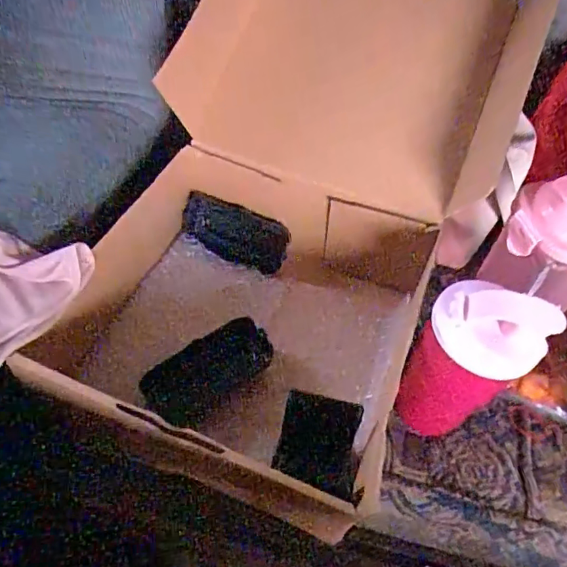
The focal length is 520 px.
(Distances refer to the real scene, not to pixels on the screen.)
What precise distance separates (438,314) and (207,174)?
0.276 metres

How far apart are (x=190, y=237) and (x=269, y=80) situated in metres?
0.214

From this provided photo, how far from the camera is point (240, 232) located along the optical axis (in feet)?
1.740

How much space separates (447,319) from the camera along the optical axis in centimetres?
35.2

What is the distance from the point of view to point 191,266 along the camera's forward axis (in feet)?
1.733

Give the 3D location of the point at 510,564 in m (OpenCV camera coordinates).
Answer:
(0.179, 0.223, 0.408)

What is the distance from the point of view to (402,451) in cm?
42.5

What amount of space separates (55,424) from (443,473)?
29.7 centimetres

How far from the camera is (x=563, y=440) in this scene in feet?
1.445

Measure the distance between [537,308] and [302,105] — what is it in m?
0.224

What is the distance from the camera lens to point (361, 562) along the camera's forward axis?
419 millimetres

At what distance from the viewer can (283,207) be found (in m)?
0.544

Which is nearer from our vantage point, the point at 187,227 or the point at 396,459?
the point at 396,459

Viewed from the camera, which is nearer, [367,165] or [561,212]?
[561,212]

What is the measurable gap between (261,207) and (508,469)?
0.335 meters

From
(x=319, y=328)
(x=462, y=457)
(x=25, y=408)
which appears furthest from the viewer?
(x=319, y=328)

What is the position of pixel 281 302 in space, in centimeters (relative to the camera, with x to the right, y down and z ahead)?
(-0.2, 1.9, 52.8)

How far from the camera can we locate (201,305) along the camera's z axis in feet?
1.730

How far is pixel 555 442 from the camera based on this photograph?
44.0 centimetres

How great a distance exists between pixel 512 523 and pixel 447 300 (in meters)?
0.187

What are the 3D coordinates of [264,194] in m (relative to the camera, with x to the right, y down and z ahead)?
(-0.020, -0.090, 0.522)

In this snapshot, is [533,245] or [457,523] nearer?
[533,245]

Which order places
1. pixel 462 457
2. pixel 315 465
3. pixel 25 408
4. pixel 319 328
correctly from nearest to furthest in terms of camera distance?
pixel 25 408 < pixel 315 465 < pixel 462 457 < pixel 319 328
